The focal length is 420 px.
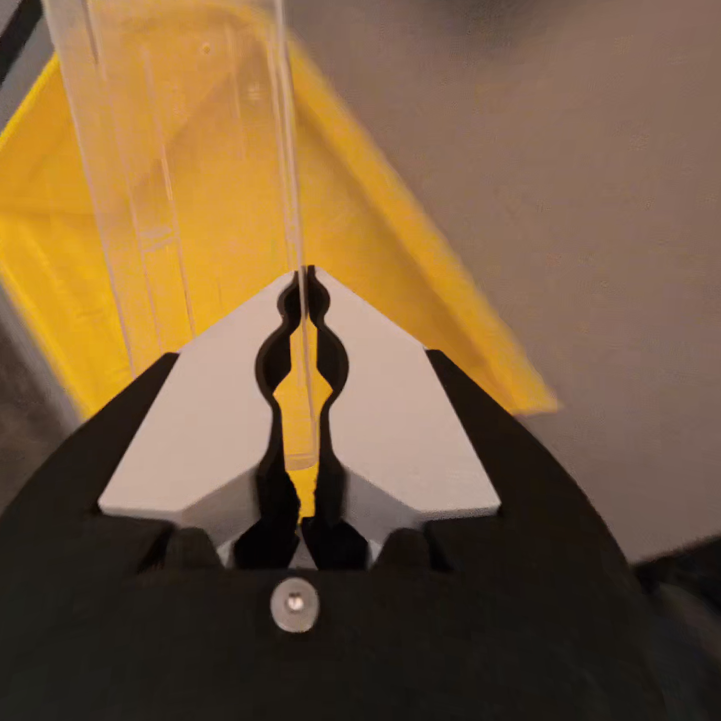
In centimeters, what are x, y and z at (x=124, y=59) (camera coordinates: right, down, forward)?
(-7.9, -10.2, 12.1)

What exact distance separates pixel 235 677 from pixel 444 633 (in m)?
0.023

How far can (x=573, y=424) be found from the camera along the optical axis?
0.280 m

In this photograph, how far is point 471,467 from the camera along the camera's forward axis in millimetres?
76

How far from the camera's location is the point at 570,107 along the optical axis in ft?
0.761

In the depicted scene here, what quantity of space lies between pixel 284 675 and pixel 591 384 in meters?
0.265

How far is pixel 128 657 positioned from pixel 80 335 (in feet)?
0.871

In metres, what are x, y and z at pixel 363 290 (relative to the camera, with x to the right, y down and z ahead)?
(0.000, -0.051, 0.286)

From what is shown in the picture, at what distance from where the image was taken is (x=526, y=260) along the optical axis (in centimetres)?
26.0

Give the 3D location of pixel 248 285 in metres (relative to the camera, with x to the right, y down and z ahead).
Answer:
(-0.047, -0.033, 0.167)

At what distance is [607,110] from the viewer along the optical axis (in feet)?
0.751

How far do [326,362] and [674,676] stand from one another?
484 mm

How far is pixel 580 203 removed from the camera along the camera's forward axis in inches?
9.64

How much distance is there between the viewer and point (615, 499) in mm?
287

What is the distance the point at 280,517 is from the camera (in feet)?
0.936

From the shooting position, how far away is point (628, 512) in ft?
0.943
